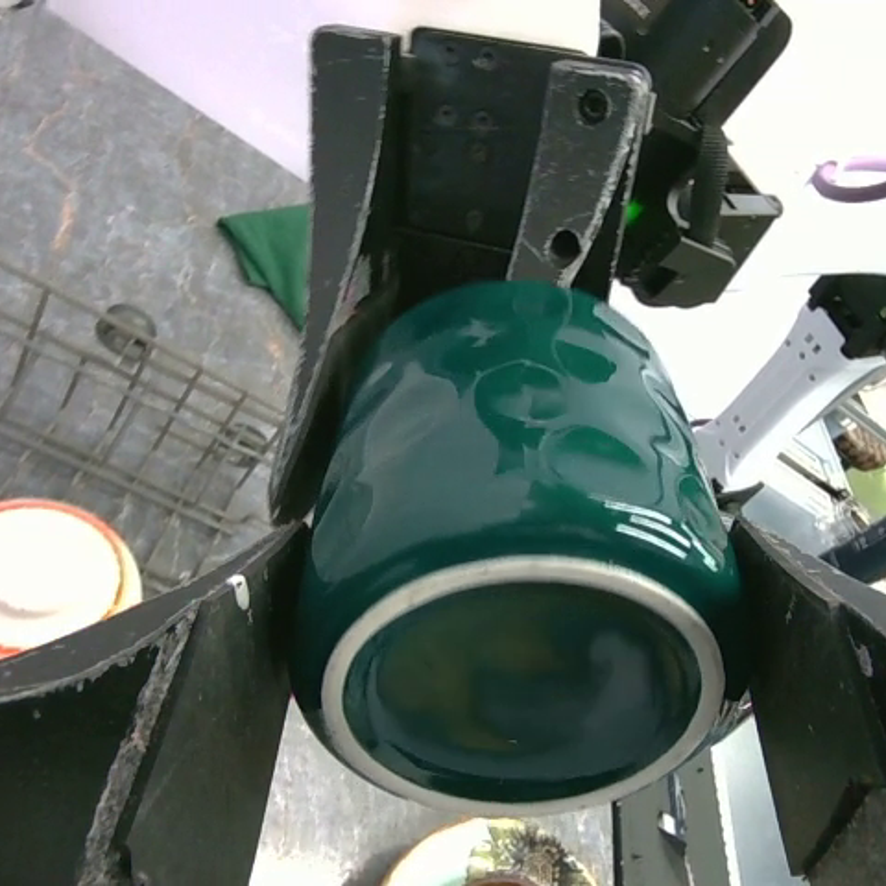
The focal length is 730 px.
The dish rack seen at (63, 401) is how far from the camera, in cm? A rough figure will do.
It's roughly 45 centimetres from the lens.

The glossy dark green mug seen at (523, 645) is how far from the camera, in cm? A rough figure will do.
It's roughly 12 centimetres from the lens.

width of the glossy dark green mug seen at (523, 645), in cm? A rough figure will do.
About 7 centimetres.

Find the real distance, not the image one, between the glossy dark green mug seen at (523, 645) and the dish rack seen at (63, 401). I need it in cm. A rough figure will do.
Looks like 45 centimetres.

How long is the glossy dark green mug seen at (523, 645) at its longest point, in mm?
Roughly 110 millimetres.

